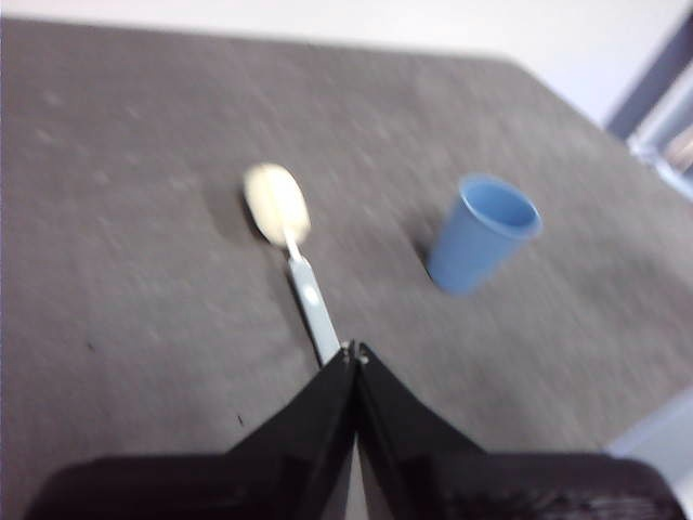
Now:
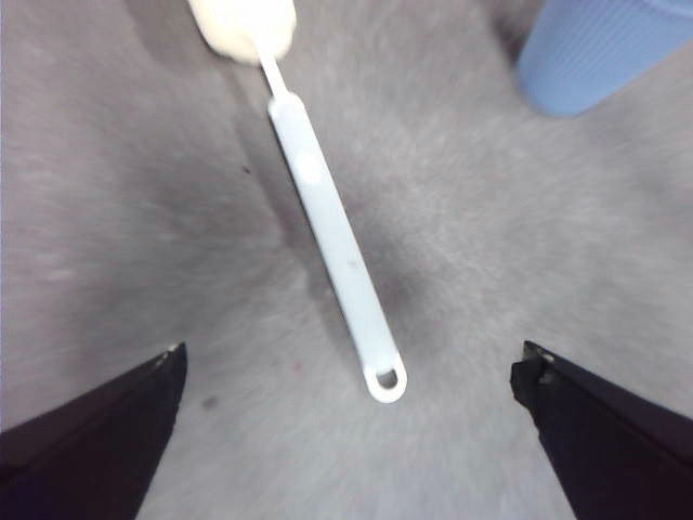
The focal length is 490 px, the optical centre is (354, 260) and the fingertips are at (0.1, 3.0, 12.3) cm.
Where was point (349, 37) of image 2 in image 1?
[333, 240]
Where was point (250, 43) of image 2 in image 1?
[283, 233]
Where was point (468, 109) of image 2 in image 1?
[400, 283]
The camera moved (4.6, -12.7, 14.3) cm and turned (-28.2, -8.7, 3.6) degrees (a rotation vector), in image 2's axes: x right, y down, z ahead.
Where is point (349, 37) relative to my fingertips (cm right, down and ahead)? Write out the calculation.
Same point in image 1: (333, 240)
Lens distortion: small
Corrected for the turn = (333, 240) rotated by (28.2, 8.7, -3.6) degrees = (402, -31)
Disparity in y = -31 - 37 = -68 px
Pixels from centre = -31 - 260 = -291 px
Depth = (focal length × move down - pixels from centre × move ahead) / disparity = (490 × (-12.7) - (-291) × 14.3) / (-68) = (-6223 - (-4161.3)) / (-68) = -2061.7 / (-68) = 30.3 cm
Right of the camera = (x - centre x) × depth / focal length = (349 - 354) × 30.3 / 490 = -0.3 cm
Down from the camera = (y - centre y) × depth / focal length = (37 - 260) × 30.3 / 490 = -13.8 cm
Offset = (right, down, depth) - fingertips = (-0.3, -13.8, 30.3) - (0.1, 3.0, 12.3) = (-0.4, -16.8, 18.0) cm
Between the fingers? no
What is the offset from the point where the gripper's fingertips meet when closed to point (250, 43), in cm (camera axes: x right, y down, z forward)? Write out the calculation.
Same point in image 1: (283, 233)
Lens distortion: small
Corrected for the turn = (283, 233) rotated by (28.2, 8.7, -3.6) degrees = (344, -34)
Disparity in x = 344 - 250 = 94 px
Pixels from centre = 344 - 354 = -10 px
Depth = (focal length × move right - pixels from centre × move ahead) / disparity = (490 × 4.6 - (-10) × 14.3) / 94 = (2254 - (-143)) / 94 = 2397 / 94 = 25.5 cm
Right of the camera = (x - centre x) × depth / focal length = (250 - 354) × 25.5 / 490 = -5.4 cm
Down from the camera = (y - centre y) × depth / focal length = (43 - 260) × 25.5 / 490 = -11.3 cm
Offset = (right, down, depth) - fingertips = (-5.4, -11.3, 25.5) - (0.1, 3.0, 12.3) = (-5.5, -14.3, 13.2) cm
Between the fingers? no
